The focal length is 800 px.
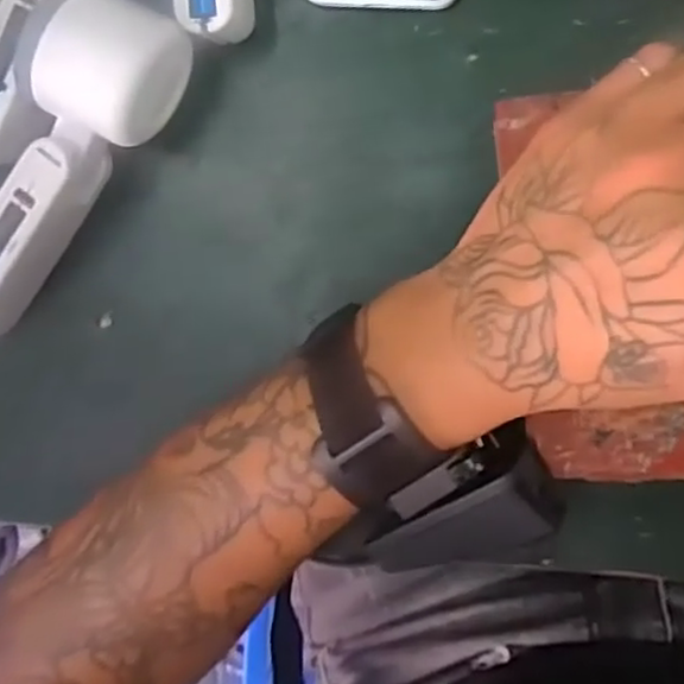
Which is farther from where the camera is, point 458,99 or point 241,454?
point 458,99

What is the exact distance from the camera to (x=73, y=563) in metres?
0.32

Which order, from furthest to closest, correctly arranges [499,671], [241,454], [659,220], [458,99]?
[499,671] > [458,99] > [241,454] > [659,220]

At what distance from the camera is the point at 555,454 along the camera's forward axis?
0.32 meters

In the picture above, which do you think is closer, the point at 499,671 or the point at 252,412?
the point at 252,412

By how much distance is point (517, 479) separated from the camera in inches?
11.42

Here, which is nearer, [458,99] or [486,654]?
[458,99]

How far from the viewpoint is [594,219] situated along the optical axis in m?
0.24

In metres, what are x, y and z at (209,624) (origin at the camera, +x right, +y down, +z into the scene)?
(-0.047, 0.095, 0.317)

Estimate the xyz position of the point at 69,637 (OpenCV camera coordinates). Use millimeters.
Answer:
(-95, 98, 314)

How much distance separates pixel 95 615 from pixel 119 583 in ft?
0.05

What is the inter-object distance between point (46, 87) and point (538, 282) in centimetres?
21.8

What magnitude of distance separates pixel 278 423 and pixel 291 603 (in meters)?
0.33

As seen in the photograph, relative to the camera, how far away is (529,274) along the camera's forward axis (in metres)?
0.25

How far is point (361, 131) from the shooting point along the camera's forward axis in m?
0.34

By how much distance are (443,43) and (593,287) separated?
152 mm

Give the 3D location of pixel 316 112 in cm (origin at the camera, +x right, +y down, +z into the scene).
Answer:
(-1.1, -10.4, 34.6)

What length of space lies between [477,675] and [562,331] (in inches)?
11.37

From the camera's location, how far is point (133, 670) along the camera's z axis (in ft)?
1.04

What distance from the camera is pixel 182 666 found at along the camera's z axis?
12.73 inches

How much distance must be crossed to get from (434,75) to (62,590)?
0.25 meters

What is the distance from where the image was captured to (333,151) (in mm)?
347

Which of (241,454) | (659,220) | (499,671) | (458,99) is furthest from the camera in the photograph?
(499,671)
